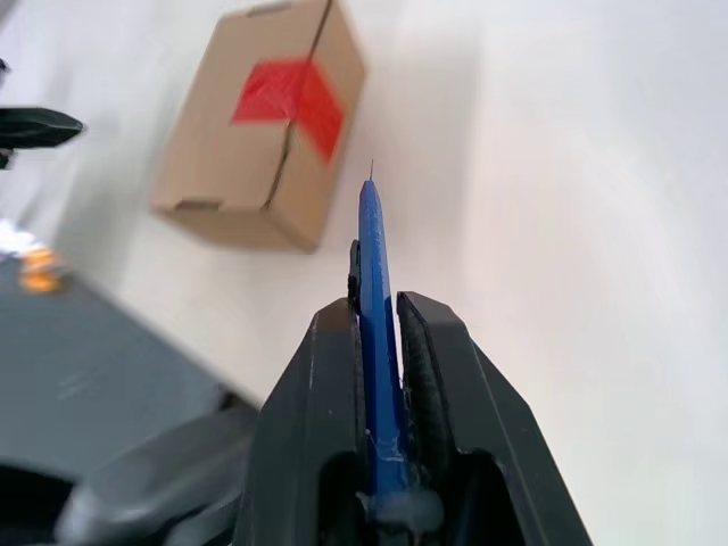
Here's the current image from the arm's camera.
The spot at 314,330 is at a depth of 7.5 cm.
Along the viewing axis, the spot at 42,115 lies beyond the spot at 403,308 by 23.5 cm.
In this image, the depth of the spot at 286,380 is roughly 6.7 cm.
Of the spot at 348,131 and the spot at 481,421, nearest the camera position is the spot at 481,421.
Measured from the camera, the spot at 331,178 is 27.5 cm away.
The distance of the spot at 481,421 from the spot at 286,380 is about 2.9 cm.
